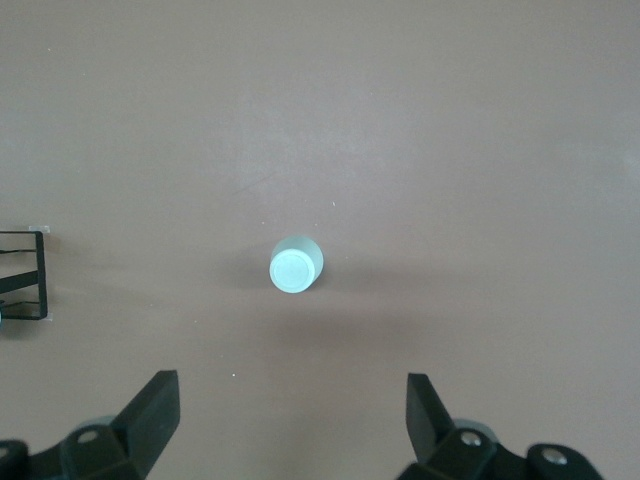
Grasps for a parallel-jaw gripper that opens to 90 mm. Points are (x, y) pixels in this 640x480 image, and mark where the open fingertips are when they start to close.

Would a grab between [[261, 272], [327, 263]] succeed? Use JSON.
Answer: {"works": true}

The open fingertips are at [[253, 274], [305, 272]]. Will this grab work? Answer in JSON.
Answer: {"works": false, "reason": "finger_hits_object"}

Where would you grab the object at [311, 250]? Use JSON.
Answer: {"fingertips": [[268, 252], [323, 275]]}

